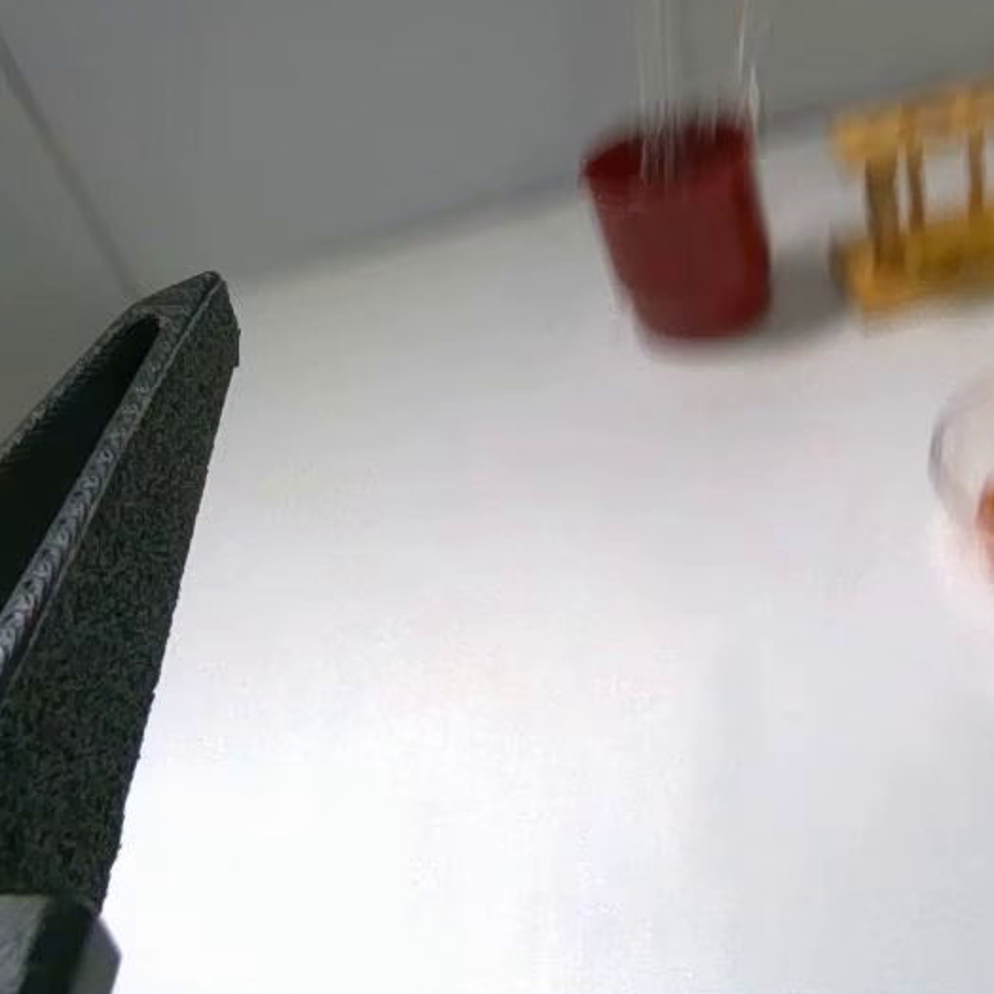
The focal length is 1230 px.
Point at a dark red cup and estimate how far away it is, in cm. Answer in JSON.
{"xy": [668, 173], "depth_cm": 57.8}
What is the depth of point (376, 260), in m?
0.720
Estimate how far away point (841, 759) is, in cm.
37.0
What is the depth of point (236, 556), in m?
0.534
